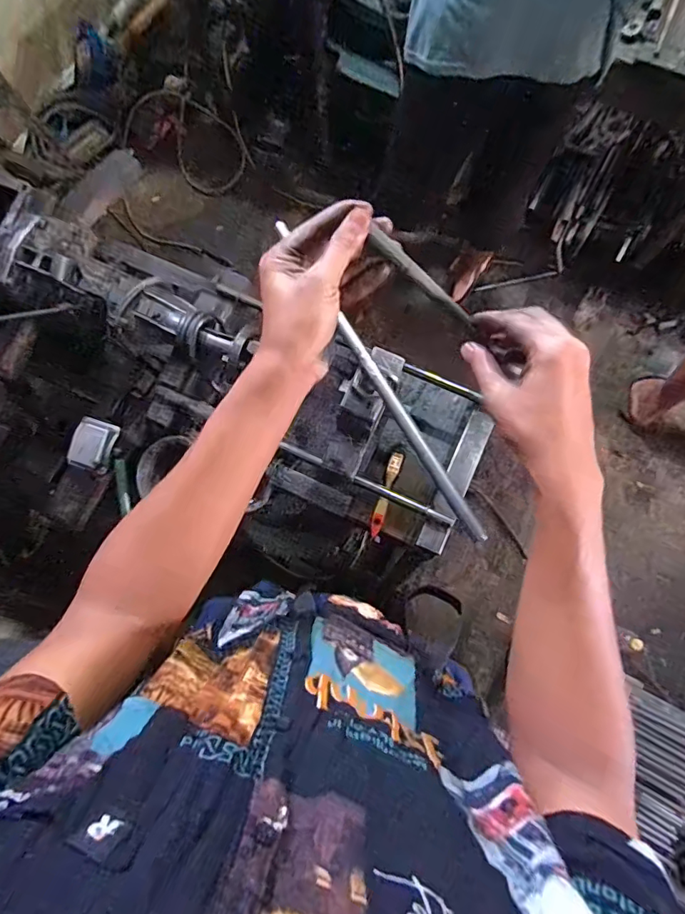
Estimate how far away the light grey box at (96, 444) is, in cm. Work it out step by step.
Edge pixels: (100, 420), (85, 469)
Real span across the view ≈ 8.9 cm
Span in the image = sqrt((100 - 85)^2 + (469 - 420)^2) = 51 px
Focal length ≈ 500 px
Depth = focal length * real span / span in the image = 500 * 8.9 / 51 = 87.3 cm
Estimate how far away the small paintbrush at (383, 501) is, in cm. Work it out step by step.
Edge pixels: (399, 451), (371, 539)
Real span across the view ≈ 15.5 cm
Span in the image = sqrt((399 - 371)^2 + (539 - 451)^2) = 92 px
Depth = focal length * real span / span in the image = 500 * 15.5 / 92 = 84.2 cm
